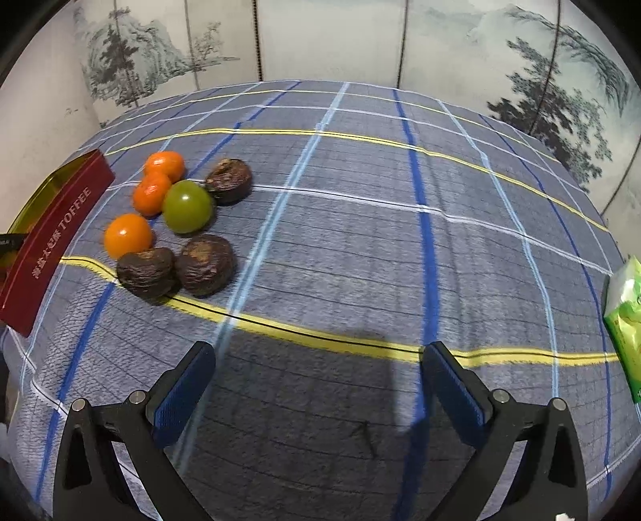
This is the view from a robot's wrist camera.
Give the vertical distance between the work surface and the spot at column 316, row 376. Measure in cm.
0.0 cm
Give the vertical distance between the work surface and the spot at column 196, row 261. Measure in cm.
2.1 cm
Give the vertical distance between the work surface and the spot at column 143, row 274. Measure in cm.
2.5 cm
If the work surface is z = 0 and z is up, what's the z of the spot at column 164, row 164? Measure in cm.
2.7 cm
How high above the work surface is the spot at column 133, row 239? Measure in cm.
1.8 cm
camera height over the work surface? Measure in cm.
11.4 cm
